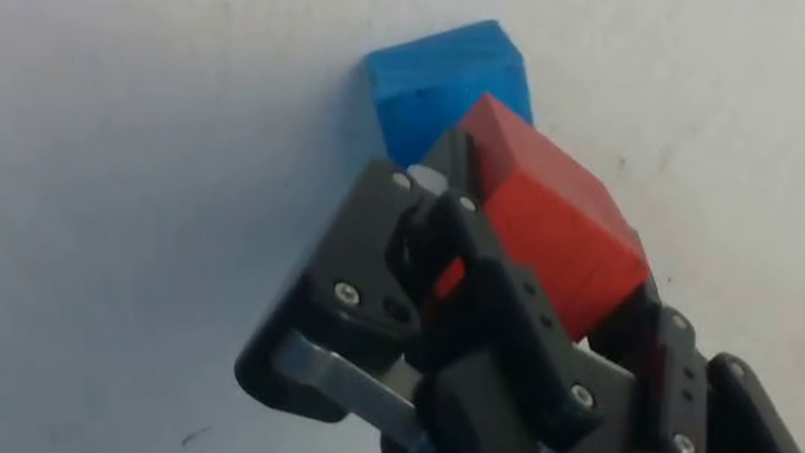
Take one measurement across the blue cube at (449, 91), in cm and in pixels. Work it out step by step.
Physical span ~ 5.0 cm
Endpoints: (376, 112), (526, 70)
Span in the image = sqrt((526 - 376)**2 + (112 - 70)**2) = 156 px
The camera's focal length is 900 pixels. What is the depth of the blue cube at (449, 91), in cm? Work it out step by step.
Distance from the camera = focal length * physical span / span in the image = 900 * 5.0 / 156 = 28.8 cm
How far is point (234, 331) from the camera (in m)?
0.39
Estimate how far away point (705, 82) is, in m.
0.36
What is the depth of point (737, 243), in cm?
40.3
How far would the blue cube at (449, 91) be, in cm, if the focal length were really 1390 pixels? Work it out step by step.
Distance from the camera = focal length * physical span / span in the image = 1390 * 5.0 / 156 = 44.6 cm
